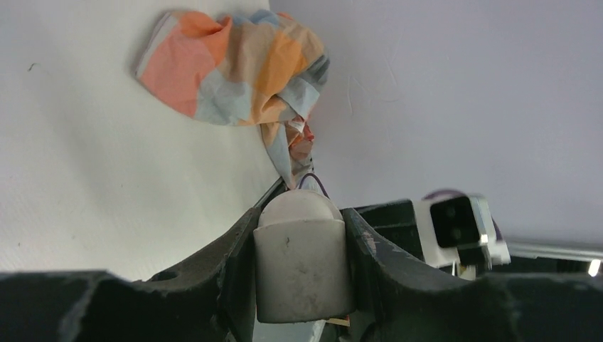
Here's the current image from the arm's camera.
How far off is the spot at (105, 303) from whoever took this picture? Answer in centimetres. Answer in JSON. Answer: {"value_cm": 3.8}
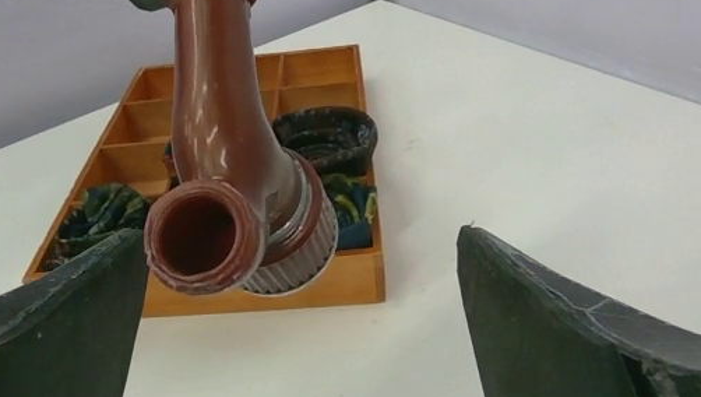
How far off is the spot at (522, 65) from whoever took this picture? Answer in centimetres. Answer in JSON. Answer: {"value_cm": 71.3}
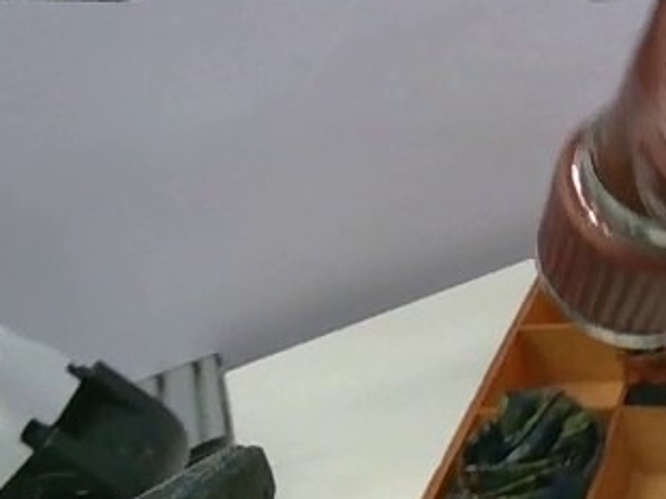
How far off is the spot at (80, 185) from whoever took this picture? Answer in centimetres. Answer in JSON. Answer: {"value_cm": 73.2}
